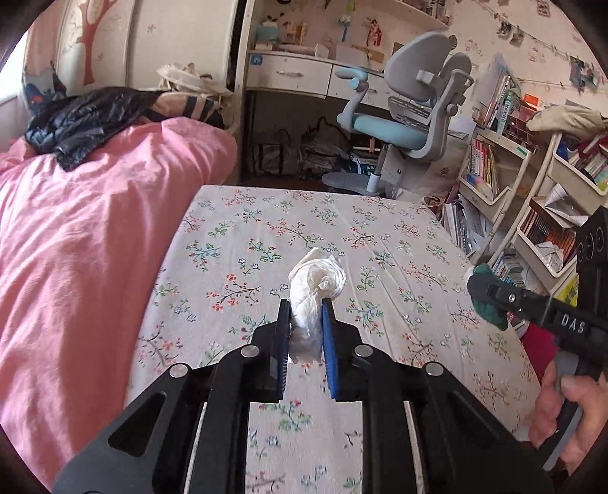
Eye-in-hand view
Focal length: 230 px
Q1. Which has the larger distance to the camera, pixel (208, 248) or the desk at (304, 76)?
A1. the desk at (304, 76)

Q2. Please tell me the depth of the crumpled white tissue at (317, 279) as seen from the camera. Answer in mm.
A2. 122 millimeters

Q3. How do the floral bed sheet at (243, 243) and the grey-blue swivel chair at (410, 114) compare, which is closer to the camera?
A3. the floral bed sheet

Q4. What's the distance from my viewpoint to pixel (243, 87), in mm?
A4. 893 millimeters

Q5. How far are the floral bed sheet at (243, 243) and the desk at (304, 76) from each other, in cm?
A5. 104.9 centimeters

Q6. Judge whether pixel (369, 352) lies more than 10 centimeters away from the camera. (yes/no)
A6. no

